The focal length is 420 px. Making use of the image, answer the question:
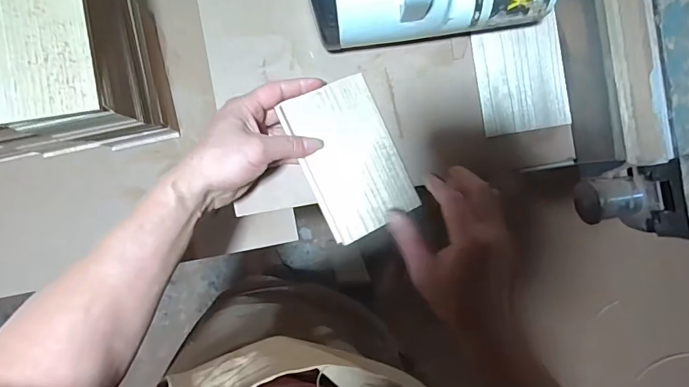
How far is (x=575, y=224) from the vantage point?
1906mm

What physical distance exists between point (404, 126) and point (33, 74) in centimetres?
37.5

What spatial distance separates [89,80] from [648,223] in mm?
642

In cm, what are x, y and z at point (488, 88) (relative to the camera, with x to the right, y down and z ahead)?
(16.2, -11.8, 47.0)

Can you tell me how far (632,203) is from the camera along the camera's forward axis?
51.1cm

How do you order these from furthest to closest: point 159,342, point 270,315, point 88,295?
1. point 159,342
2. point 270,315
3. point 88,295

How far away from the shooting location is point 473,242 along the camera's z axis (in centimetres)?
36.5

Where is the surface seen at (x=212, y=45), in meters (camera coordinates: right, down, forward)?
(-0.149, -0.166, 0.470)

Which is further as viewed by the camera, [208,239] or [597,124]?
[208,239]

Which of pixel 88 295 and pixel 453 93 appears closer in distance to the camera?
pixel 88 295

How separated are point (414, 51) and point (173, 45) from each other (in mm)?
357

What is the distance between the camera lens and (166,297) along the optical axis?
132.1cm

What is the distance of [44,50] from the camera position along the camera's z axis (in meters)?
0.401

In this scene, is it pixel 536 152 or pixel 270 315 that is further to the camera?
pixel 270 315

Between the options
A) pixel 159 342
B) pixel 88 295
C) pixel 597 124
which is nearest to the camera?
pixel 88 295

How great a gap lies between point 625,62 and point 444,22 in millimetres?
176

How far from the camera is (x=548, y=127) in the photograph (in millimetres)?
475

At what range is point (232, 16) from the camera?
0.479 meters

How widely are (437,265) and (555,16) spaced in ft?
1.041

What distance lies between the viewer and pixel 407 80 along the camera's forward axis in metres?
0.471

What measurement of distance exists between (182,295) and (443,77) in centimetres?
115.9

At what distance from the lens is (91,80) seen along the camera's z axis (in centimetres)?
40.1

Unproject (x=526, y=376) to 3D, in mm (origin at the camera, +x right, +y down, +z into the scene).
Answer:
(160, 161, 368)
